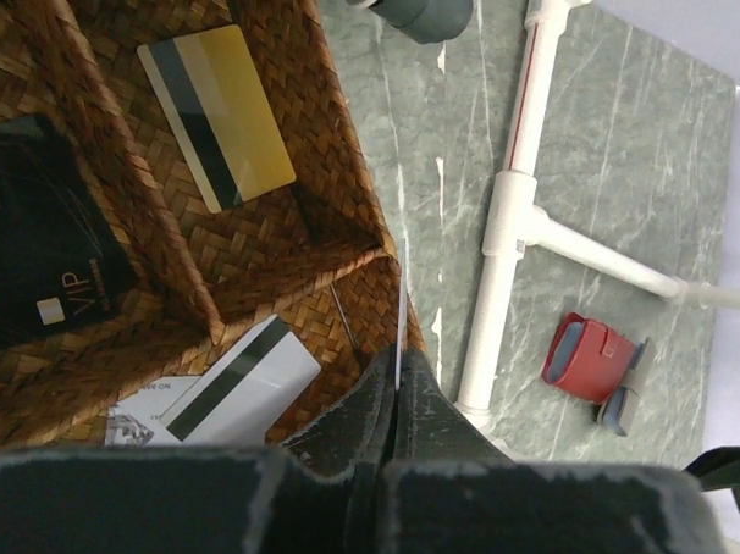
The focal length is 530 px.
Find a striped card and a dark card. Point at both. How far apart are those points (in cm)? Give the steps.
Striped card: at (199, 66), depth ≈ 26.6 cm
Dark card: at (33, 250), depth ≈ 23.1 cm
Offset across the image ≈ 11.3 cm
Depth offset = 26.6 − 23.1 = 3.5 cm
Straight-line distance = √(offset across the image² + depth offset²) = √(11.3² + 3.5²) = 11.8 cm
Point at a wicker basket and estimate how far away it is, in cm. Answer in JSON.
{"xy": [288, 256], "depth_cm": 29.8}
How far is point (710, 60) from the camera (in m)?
0.674
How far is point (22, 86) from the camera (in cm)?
22.3
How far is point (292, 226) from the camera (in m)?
0.314
